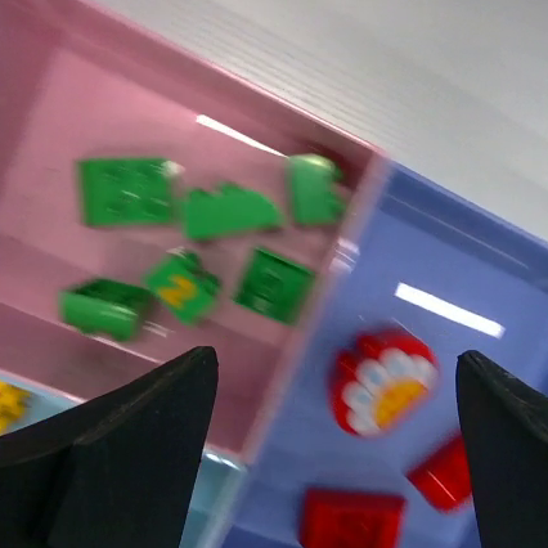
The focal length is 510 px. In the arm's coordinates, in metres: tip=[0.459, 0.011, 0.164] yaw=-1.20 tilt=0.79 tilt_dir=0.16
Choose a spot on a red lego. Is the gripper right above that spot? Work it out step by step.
Red lego: pixel (346, 525)
Spot straight below the gripper: (306, 325)
Gap right in the picture ≈ 0.029 m
Gap up in the picture ≈ -0.125 m
Picture right, in the arm's axes = (cos(yaw), sin(yaw)) = (cos(-1.20), sin(-1.20)) = (0.362, -0.932)
Picture up, in the arm's axes = (-sin(yaw), cos(yaw)) = (0.932, 0.362)
Move = gap right × picture right + gap up × picture up = 0.029 × (0.362, -0.932) + (-0.125) × (0.932, 0.362) = (-0.106, -0.072) m
Goal = tip + move = (0.459, 0.011) + (-0.106, -0.072) = (0.353, -0.061) m
Length of the move = √((-0.106)² + (-0.072)²) = 0.128 m
Lined up (within 0.02 m)? 0.128 ≥ 0.02, so no
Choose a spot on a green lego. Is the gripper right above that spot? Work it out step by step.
Green lego: pixel (274, 288)
Spot straight below the gripper: (306, 325)
Gap right in the picture ≈ -0.011 m
Gap up in the picture ≈ 0.012 m
Picture right, in the arm's axes = (cos(yaw), sin(yaw)) = (cos(-1.20), sin(-1.20)) = (0.362, -0.932)
Picture up, in the arm's axes = (-sin(yaw), cos(yaw)) = (0.932, 0.362)
Move = gap right × picture right + gap up × picture up = -0.011 × (0.362, -0.932) + 0.012 × (0.932, 0.362) = (0.007, 0.015) m
Goal = tip + move = (0.459, 0.011) + (0.007, 0.015) = (0.466, 0.026) m
Length of the move = √(0.007² + 0.015²) = 0.017 m
Lined up (within 0.02 m)? 0.017 < 0.02, so yes
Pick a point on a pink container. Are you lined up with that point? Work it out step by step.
Pink container: pixel (54, 82)
Spot straight below the gripper: (306, 325)
Gap right in the picture ≈ -0.116 m
Gap up in the picture ≈ 0.113 m
Picture right, in the arm's axes = (cos(yaw), sin(yaw)) = (cos(-1.20), sin(-1.20)) = (0.362, -0.932)
Picture up, in the arm's axes = (-sin(yaw), cos(yaw)) = (0.932, 0.362)
Move = gap right × picture right + gap up × picture up = -0.116 × (0.362, -0.932) + 0.113 × (0.932, 0.362) = (0.063, 0.149) m
Goal = tip + move = (0.459, 0.011) + (0.063, 0.149) = (0.522, 0.160) m
Length of the move = √(0.063² + 0.149²) = 0.162 m
Lined up (within 0.02 m)? 0.162 ≥ 0.02, so no
